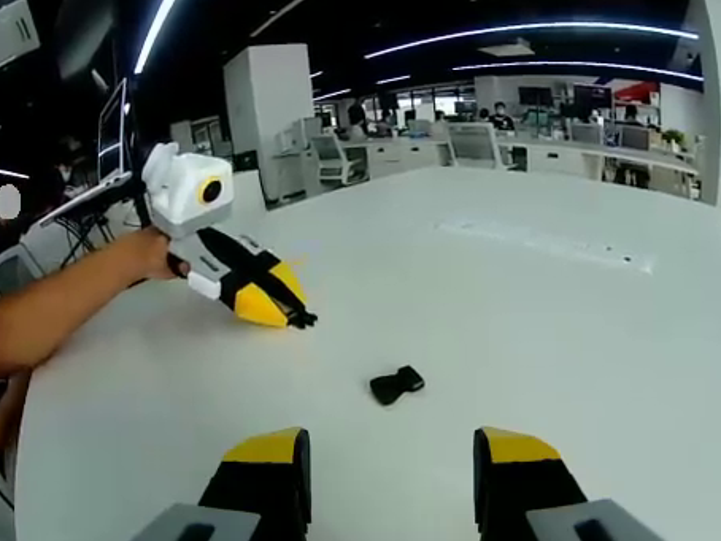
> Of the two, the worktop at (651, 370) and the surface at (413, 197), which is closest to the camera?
worktop at (651, 370)
